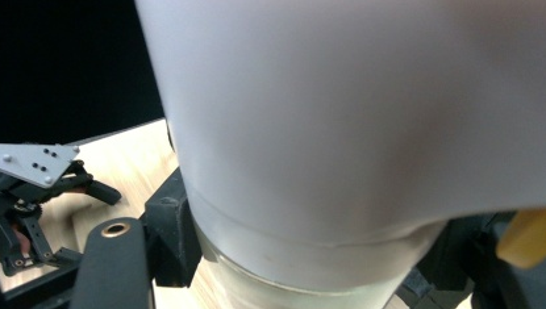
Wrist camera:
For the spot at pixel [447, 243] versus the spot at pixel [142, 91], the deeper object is the spot at pixel [142, 91].
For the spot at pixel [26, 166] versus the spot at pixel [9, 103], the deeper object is the spot at pixel [9, 103].
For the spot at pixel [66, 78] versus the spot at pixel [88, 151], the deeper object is the spot at pixel [66, 78].
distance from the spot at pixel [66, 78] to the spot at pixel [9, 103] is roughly 18.2 cm
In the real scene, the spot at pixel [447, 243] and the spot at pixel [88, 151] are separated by 50.3 cm, point to point.
